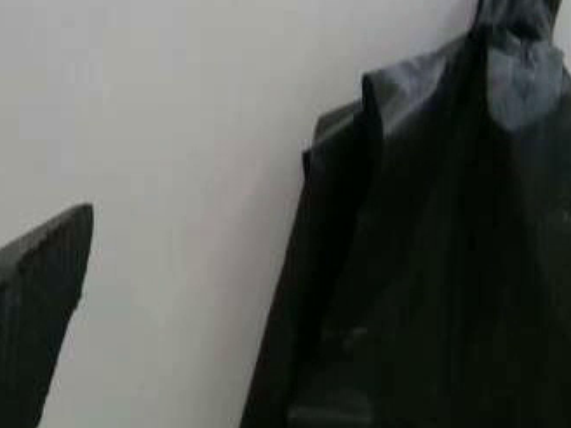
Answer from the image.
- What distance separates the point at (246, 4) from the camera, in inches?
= 18.1
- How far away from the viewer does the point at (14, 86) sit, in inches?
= 16.9
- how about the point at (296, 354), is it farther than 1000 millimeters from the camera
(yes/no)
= no
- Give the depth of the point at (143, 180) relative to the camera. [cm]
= 46.8
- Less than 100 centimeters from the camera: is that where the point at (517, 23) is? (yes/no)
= yes
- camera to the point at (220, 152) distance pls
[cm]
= 47.9
